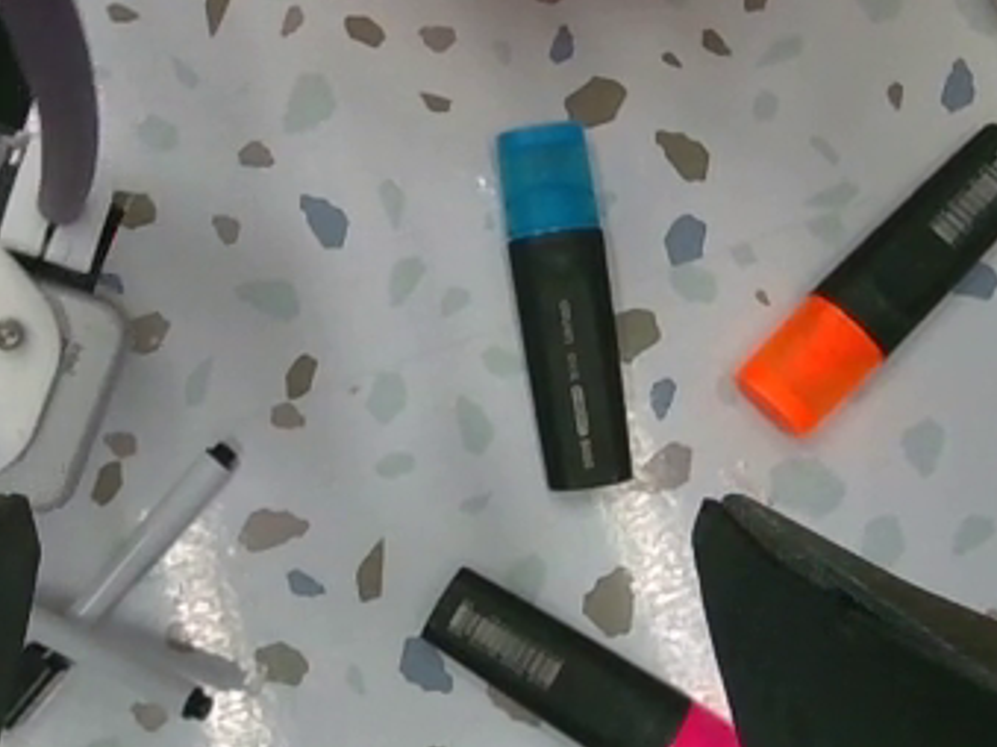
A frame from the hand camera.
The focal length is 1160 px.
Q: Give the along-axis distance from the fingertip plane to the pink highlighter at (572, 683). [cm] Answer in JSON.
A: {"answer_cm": 5.8}
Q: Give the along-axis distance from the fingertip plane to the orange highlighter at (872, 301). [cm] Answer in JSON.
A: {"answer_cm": 14.0}
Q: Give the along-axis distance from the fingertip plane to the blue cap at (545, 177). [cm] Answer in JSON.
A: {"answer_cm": 17.5}
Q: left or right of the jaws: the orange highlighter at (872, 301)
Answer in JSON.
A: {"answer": "right"}
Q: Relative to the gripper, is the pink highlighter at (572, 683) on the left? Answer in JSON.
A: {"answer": false}
